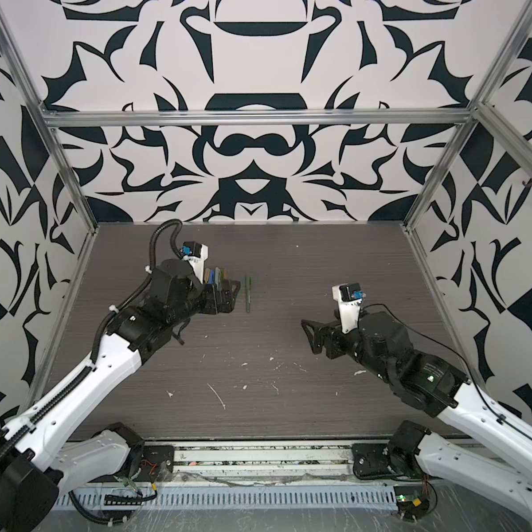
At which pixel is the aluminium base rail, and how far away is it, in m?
(278, 466), 0.751 m
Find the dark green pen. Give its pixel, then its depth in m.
(264, 285), 1.074 m
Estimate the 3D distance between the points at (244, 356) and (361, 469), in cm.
36.9
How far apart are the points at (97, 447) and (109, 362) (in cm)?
20.5
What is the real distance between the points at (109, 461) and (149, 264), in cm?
36.6
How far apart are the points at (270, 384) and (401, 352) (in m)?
0.422
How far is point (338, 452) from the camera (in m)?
0.767
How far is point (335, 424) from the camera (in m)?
0.810
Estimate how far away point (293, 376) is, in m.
0.887
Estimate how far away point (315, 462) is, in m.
0.765
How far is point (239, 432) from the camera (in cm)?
79.6
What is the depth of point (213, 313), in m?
0.670
